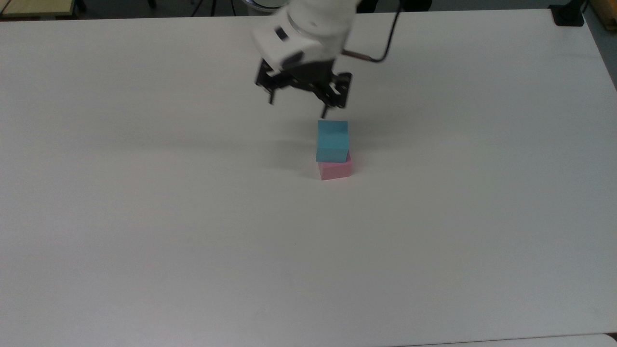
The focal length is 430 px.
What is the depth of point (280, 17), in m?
0.547
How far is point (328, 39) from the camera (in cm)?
54.1
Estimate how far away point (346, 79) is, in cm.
65.3
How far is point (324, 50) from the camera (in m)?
0.557
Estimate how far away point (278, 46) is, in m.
0.535
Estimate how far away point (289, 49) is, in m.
0.533
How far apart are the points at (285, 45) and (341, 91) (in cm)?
15.4
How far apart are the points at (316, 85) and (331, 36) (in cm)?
12.6
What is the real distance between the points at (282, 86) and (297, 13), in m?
0.166
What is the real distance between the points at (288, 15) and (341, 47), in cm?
8.2
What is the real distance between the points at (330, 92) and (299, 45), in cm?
17.5
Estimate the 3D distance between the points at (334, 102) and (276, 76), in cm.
10.3
